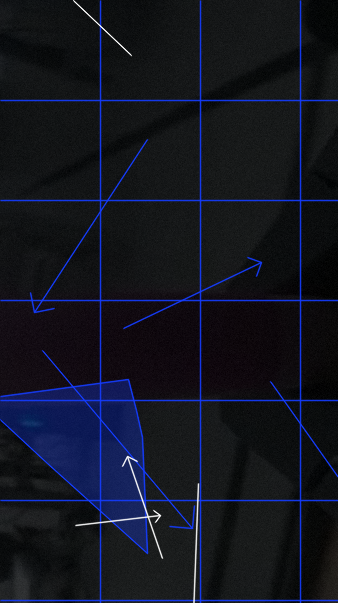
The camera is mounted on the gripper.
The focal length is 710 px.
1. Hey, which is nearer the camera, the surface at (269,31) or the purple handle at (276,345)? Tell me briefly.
The purple handle at (276,345) is closer to the camera.
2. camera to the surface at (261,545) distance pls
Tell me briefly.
That's 187 centimeters.
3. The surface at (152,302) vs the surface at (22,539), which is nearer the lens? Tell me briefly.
The surface at (152,302), by the look of it.
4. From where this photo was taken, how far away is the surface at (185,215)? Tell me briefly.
Maybe 271 centimeters.
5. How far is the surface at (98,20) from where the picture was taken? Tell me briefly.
The camera is 346 centimeters from the surface at (98,20).
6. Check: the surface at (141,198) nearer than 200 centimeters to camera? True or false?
false
